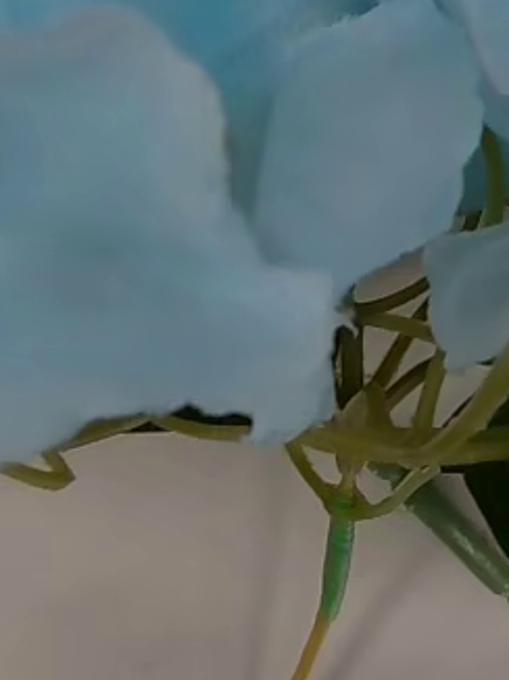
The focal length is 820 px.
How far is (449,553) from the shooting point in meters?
0.149

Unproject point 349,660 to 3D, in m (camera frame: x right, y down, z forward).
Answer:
(0.020, 0.067, 0.171)

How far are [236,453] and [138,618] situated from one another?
0.182ft

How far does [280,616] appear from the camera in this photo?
170mm

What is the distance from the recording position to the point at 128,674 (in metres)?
0.195

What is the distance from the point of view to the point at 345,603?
0.536 ft

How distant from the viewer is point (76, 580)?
0.600 ft

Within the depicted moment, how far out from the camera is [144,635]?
7.31 inches

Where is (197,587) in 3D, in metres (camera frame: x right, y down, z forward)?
(-0.012, 0.052, 0.173)

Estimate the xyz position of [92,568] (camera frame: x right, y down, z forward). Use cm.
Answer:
(-3.4, 4.9, 17.9)

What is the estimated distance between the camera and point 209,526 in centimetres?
16.4

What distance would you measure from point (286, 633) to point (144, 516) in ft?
0.128

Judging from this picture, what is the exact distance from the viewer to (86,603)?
0.186 metres

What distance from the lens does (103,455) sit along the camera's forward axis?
162 millimetres
